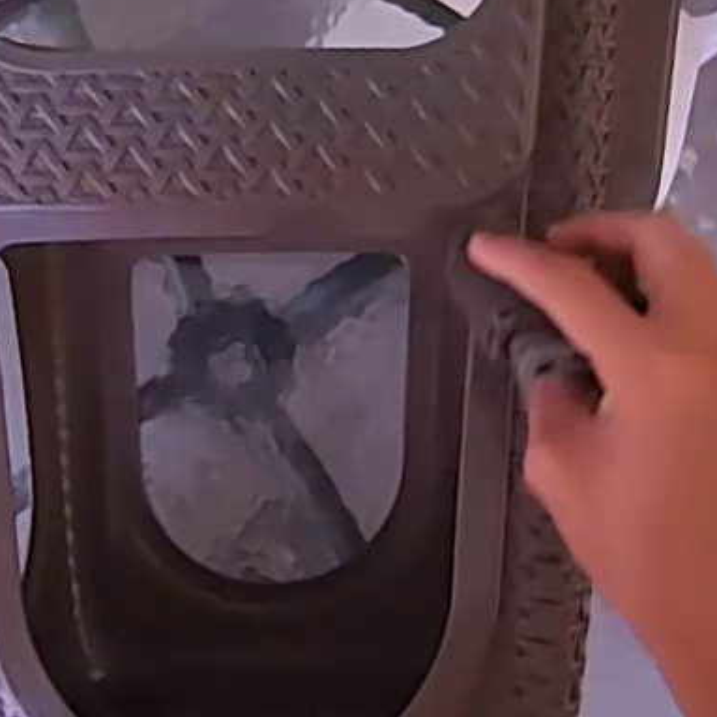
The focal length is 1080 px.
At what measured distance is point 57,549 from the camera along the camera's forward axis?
70.6 cm

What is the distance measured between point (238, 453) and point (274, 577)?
8.6 centimetres

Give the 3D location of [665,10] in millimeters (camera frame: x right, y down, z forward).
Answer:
(131, -149, 456)

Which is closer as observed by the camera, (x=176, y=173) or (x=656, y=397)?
(x=656, y=397)

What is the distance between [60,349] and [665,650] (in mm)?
475

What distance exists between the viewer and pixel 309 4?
2.644 feet

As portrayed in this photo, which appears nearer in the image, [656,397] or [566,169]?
[656,397]

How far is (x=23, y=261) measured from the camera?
0.69 metres

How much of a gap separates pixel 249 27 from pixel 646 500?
57.7 cm

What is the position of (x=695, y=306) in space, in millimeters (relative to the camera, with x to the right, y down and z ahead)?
(103, -17, 337)

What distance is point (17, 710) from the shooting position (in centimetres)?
45.4

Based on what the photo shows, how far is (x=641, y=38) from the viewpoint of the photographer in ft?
1.50

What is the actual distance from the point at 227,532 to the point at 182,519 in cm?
3.2

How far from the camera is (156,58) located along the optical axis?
0.38m

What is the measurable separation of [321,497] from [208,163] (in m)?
0.41

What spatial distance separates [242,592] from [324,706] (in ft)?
0.30

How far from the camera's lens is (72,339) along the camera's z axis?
2.348 ft

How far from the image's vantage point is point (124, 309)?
0.73 m

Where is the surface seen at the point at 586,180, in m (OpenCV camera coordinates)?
(0.090, -0.071, 0.428)

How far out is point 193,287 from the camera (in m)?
0.79
